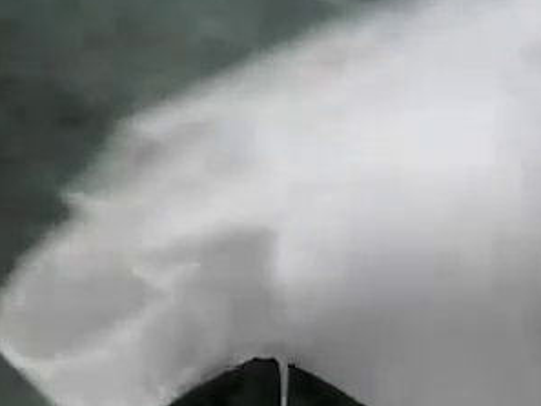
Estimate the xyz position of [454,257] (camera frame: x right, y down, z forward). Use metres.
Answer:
(0.030, 0.009, 0.130)

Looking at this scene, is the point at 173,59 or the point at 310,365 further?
the point at 310,365

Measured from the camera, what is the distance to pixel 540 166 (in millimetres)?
121

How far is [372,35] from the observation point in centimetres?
11.5

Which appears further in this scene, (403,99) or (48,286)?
(48,286)

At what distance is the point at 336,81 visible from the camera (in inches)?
4.68

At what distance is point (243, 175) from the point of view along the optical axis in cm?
12.8

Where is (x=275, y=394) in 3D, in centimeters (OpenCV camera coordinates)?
(0.1, 2.9, 12.5)

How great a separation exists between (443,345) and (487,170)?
0.110ft

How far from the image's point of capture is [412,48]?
4.54 inches

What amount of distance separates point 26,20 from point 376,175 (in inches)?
2.15

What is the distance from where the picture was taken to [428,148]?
122 millimetres

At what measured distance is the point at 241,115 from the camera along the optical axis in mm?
123

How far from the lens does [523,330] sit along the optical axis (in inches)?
5.31

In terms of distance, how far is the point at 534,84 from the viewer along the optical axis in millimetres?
116

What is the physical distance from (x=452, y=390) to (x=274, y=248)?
0.137ft

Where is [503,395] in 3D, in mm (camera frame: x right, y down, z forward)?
(41, 34, 142)

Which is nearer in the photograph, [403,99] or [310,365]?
[403,99]

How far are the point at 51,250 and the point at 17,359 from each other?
0.025 metres

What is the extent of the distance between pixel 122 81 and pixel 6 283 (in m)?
0.043
